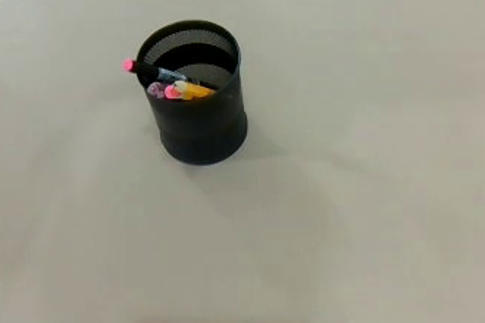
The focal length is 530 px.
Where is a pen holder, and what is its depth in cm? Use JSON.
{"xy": [202, 131], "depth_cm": 42.8}
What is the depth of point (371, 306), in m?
0.406
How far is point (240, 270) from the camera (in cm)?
43.4
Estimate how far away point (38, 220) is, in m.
0.480
